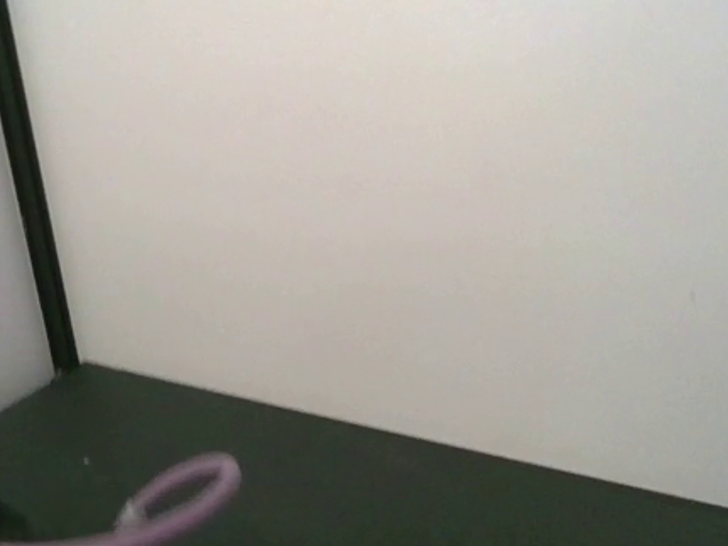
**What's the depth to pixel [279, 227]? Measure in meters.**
0.815

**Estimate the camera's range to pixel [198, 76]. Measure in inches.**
31.4

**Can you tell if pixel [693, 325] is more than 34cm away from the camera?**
yes

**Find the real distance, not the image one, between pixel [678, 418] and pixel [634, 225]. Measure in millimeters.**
182

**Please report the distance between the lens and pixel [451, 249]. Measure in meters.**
0.743

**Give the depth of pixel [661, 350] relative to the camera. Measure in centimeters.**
69.4

